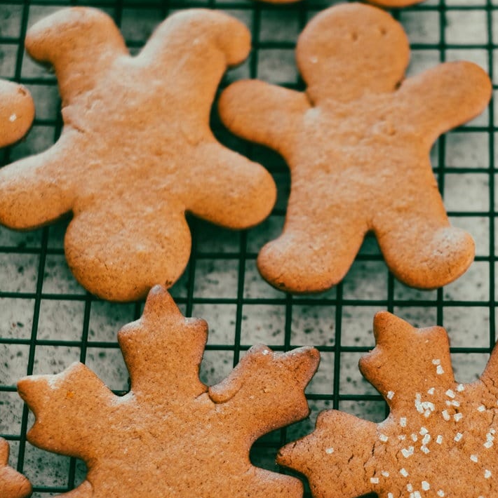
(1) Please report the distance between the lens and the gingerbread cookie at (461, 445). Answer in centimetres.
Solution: 31.5 cm.
